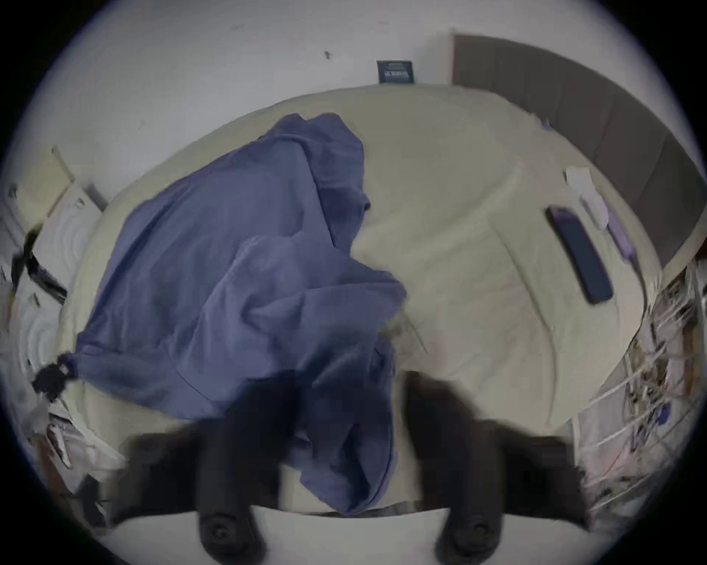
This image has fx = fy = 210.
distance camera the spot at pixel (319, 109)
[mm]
Roughly 441 mm.
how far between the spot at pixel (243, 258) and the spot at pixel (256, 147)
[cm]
The distance is about 21.4 cm.
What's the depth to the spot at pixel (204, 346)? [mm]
191 mm, roughly.
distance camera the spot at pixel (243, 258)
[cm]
Around 22.3 cm.
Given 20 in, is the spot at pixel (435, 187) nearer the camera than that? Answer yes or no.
yes
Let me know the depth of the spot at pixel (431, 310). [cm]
16.0 cm or so.
